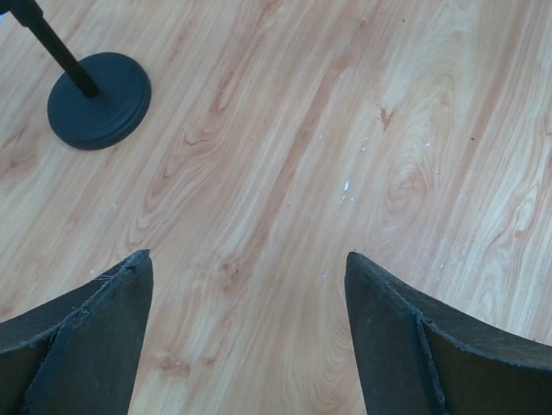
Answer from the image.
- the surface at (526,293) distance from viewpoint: 31.7 centimetres
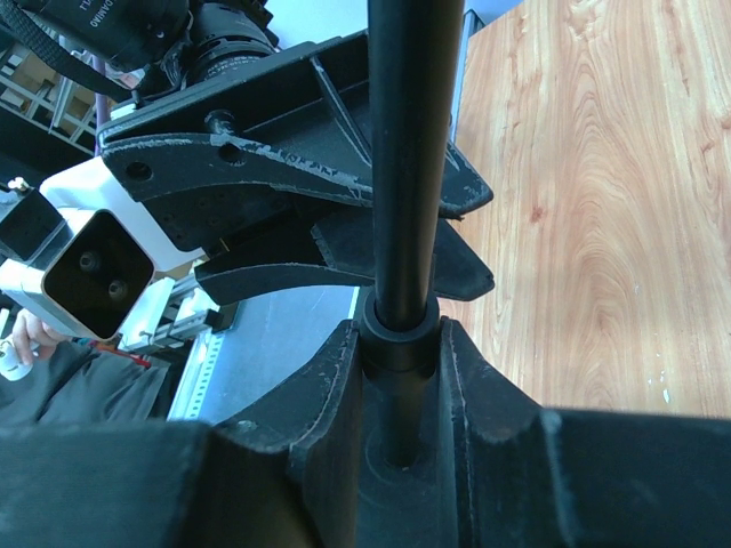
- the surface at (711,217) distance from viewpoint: 31.6 centimetres
